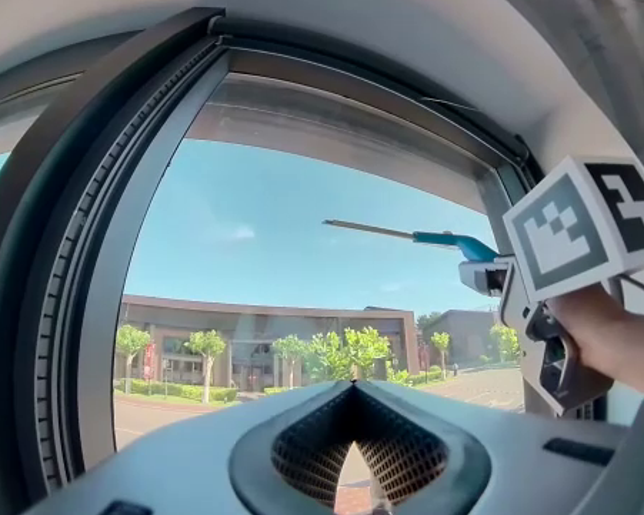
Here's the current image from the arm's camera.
When the point at <363, 214> and the point at <373, 317> are compared by distance to the camera, the closer is the point at <373, 317>.
The range from the camera to the point at <246, 224> is 406 mm.
Between the point at <229, 293> and the point at <363, 214>, the distance is 315 mm.
A string stretched from the point at <427, 315> to the point at <373, 317> would measure 134 mm.
From the viewpoint of this photo, the point at <229, 293> is 364 mm away.
Along the camera's viewing axis, the point at <280, 248> is 407 mm out.
The range from the camera to the point at <299, 201> is 442 mm.
